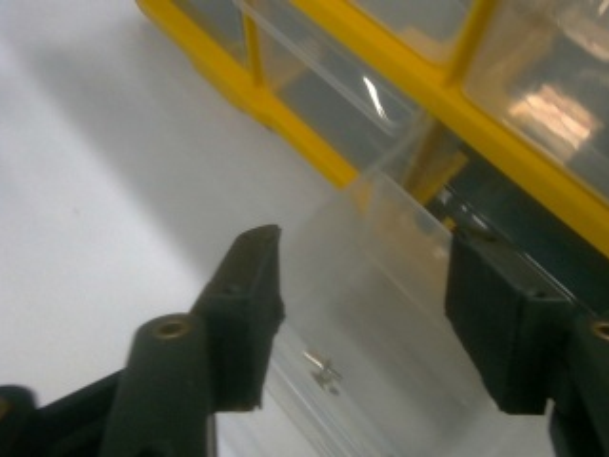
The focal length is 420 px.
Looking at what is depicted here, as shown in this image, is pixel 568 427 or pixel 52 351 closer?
pixel 568 427

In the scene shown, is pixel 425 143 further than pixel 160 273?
No

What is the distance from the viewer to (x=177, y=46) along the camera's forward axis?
0.30 m

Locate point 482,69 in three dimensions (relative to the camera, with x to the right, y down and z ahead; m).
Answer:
(0.059, -0.053, 0.133)

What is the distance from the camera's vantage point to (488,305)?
3.14 inches

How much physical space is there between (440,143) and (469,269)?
0.351 ft

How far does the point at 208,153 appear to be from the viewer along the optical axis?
10.86 inches

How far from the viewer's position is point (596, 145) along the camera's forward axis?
118mm

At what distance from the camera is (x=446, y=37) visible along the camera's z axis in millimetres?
139

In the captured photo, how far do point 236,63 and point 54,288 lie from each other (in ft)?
0.57

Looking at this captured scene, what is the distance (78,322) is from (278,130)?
6.26 inches

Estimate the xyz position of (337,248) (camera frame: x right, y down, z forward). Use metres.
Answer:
(0.020, 0.012, 0.248)

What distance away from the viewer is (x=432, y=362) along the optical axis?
8.66 inches

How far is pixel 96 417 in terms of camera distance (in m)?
0.06

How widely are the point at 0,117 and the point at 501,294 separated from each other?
0.33 m

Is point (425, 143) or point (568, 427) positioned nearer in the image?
point (568, 427)

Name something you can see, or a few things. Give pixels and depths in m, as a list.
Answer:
- tiny screw [324,370]: 0.218 m

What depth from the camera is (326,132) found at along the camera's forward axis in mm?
245
